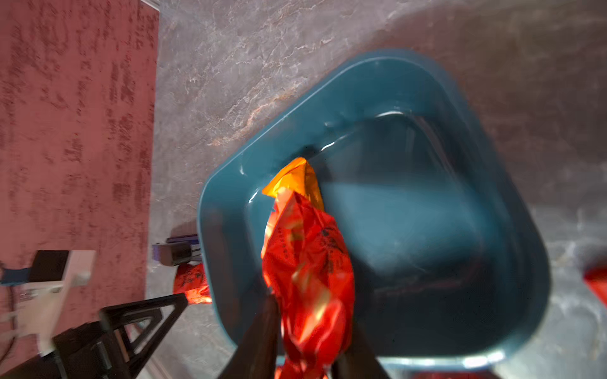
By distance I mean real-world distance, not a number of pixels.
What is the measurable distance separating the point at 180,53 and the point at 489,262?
1.638ft

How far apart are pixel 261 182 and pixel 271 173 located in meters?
0.019

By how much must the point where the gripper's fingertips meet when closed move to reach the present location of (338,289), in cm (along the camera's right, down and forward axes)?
(1.4, -1.5, -1.7)

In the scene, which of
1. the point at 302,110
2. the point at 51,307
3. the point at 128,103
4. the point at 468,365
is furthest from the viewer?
the point at 128,103

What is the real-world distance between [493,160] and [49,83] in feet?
2.029

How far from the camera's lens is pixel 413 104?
156 mm

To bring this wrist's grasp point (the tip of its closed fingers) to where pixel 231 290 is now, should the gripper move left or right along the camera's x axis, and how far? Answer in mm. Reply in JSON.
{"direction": "left", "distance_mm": 73}

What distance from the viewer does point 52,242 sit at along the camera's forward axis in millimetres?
396

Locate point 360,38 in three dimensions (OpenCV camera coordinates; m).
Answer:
(0.056, -0.127, 0.196)

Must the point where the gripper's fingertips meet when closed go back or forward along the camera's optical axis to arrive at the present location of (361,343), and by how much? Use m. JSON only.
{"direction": "back", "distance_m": 0.029}

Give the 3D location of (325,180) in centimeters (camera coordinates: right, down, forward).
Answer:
(2.6, -0.5, 21.3)

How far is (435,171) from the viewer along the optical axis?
0.157 metres

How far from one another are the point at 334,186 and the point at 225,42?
0.867 ft

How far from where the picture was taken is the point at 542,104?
0.130m

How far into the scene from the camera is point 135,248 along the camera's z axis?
1.658ft

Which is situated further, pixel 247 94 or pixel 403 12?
pixel 247 94

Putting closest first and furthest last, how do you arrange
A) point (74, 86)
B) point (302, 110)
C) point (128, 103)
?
point (302, 110) < point (74, 86) < point (128, 103)

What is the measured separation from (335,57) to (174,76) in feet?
1.115

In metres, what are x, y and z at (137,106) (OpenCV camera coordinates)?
(-0.369, -0.168, 0.484)

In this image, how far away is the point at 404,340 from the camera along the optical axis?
124 millimetres

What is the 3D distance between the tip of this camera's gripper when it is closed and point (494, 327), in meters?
0.090

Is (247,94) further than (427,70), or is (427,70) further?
(247,94)

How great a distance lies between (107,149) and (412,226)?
576 millimetres

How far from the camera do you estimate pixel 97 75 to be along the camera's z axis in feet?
1.394

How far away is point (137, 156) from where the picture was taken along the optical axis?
1.621 ft

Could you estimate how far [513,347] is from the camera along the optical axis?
0.291 feet

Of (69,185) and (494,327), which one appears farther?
(69,185)
